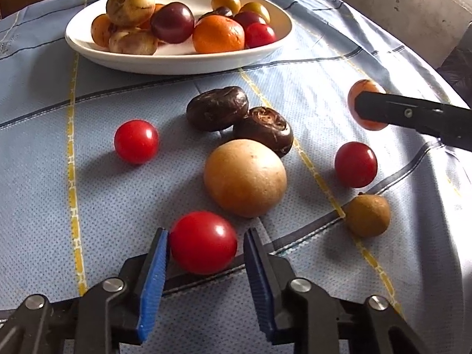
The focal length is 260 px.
Operator: Can you measure the white bowl at (x=172, y=58) to the red tomato at (x=203, y=241) (cm)?
Robot: 13.4
Operator: how wide would u say the tan round fruit at (x=246, y=180) is
Use cm.
Robot: 4.4
Operator: How far back from the lens is the red tomato at (x=203, y=241) (cm)?
Robot: 11.3
Operator: the depth at the white bowl (cm)?
Robot: 18.0
